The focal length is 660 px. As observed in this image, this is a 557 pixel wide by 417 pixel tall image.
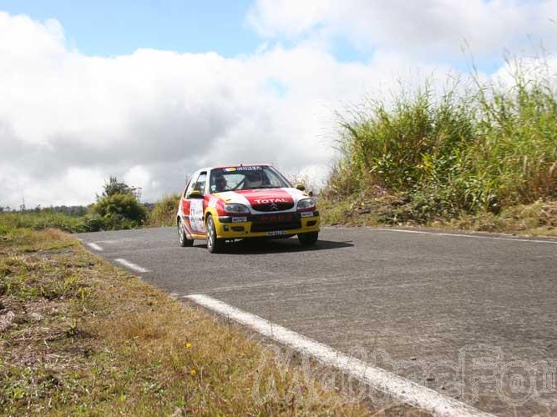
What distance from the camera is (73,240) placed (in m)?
16.5

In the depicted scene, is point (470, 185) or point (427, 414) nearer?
point (427, 414)

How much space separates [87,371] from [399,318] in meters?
2.15

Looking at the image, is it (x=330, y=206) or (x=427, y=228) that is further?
(x=330, y=206)

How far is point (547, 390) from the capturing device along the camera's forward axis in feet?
9.53

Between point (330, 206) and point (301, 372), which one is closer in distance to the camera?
point (301, 372)

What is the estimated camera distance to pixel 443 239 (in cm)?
983

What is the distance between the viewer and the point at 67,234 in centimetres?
2246

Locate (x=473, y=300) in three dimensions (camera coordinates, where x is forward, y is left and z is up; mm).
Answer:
(5069, -1493, -705)

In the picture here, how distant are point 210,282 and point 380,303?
2497 mm

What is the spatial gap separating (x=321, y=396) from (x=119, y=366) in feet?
4.02

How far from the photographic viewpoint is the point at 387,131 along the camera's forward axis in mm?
14741

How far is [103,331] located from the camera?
433cm

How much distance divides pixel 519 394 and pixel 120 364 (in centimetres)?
200

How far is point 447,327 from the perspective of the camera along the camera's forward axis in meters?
4.19

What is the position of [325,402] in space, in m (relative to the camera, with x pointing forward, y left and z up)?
(2.73, -0.19, -0.80)

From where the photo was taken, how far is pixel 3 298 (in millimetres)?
5632

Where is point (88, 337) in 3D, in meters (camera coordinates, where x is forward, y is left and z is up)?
(4.23, 1.22, -0.83)

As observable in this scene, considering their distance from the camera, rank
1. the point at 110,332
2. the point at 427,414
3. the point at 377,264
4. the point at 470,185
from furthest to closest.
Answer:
the point at 470,185 → the point at 377,264 → the point at 110,332 → the point at 427,414

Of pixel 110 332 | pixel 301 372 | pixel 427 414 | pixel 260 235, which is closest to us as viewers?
pixel 427 414

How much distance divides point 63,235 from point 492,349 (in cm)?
1918

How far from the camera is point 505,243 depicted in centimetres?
891

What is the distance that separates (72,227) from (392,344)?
4811cm
